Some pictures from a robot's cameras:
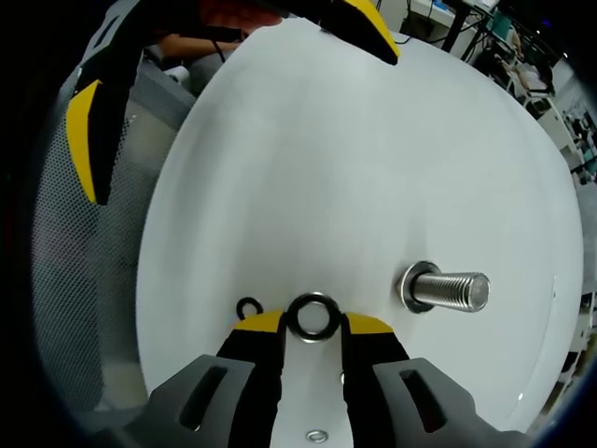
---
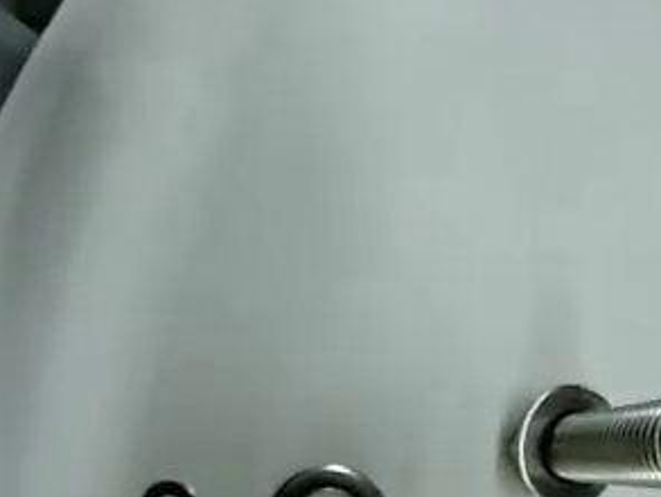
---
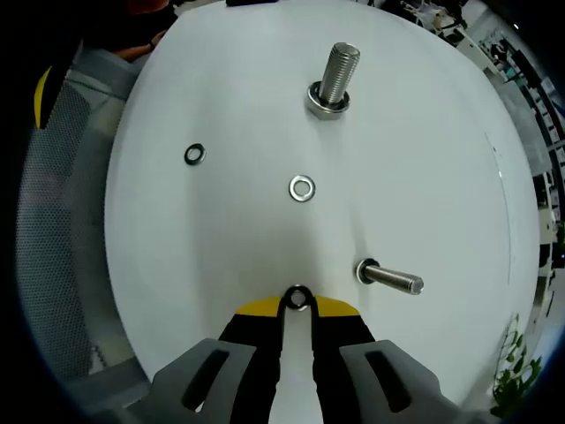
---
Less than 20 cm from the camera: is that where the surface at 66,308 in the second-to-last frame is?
Yes
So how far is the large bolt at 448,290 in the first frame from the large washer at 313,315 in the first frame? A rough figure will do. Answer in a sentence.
The 3D distance between the large bolt at 448,290 in the first frame and the large washer at 313,315 in the first frame comes to 8 cm.
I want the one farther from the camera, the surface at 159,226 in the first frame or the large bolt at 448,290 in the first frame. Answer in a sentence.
From the camera's viewpoint, the farther of the surface at 159,226 in the first frame and the large bolt at 448,290 in the first frame is the surface at 159,226 in the first frame.
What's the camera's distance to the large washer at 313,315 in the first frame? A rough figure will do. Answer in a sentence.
From where the picture was taken, the large washer at 313,315 in the first frame is about 12 cm away.
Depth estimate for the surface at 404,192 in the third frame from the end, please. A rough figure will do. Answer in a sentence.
The camera sees the surface at 404,192 in the third frame from the end at a depth of 14 cm.
